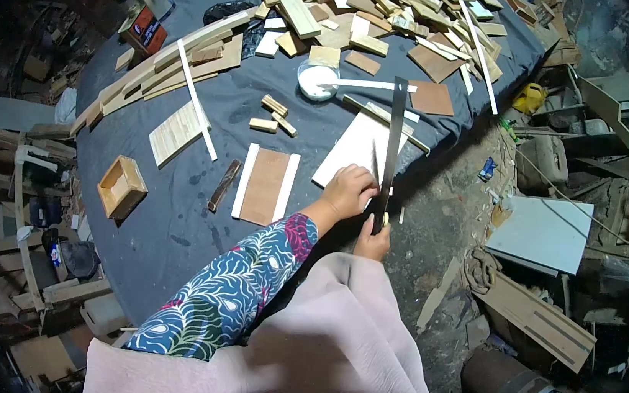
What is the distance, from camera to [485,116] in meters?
1.193

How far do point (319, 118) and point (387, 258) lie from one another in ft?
3.094

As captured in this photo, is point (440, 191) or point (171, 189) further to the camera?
point (440, 191)

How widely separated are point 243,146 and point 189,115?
0.563 ft

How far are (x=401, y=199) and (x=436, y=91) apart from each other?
0.802 m

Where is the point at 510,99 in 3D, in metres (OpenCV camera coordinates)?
(1.451, -0.717, 1.177)

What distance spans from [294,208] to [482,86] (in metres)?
0.605

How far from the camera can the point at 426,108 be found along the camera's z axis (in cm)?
46.6

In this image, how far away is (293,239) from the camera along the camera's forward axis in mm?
324

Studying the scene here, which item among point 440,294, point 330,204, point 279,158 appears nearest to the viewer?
point 330,204

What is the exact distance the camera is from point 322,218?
392 mm

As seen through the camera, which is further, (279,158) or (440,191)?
(440,191)

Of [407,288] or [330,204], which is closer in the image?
[330,204]

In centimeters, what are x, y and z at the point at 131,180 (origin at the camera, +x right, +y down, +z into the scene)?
(-43.3, -3.5, 43.3)

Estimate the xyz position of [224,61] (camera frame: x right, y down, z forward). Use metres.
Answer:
(-0.233, -0.344, 0.500)

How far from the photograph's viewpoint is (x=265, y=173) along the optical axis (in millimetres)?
465

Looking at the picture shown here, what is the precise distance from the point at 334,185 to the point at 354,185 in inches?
1.34

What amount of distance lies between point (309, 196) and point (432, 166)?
39.92 inches

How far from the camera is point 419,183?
121.1 cm

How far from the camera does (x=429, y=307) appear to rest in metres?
1.129

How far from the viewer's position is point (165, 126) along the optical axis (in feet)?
1.584

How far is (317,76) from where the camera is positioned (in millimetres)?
465

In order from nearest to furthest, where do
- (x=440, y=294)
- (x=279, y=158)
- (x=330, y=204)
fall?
(x=330, y=204), (x=279, y=158), (x=440, y=294)
